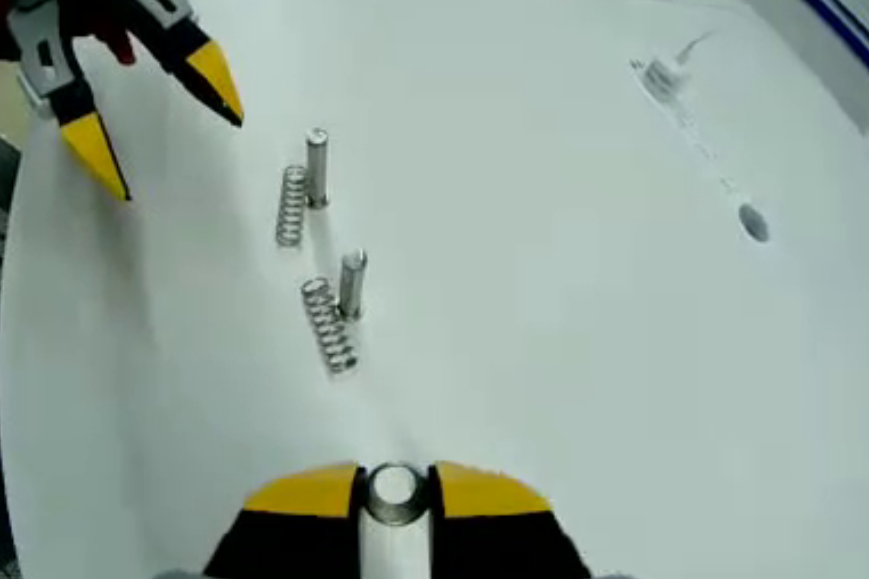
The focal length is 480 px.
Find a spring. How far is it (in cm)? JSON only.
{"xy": [331, 336], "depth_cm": 25.1}
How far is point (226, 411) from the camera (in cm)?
22.3
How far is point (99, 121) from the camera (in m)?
0.195
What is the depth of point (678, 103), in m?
0.431
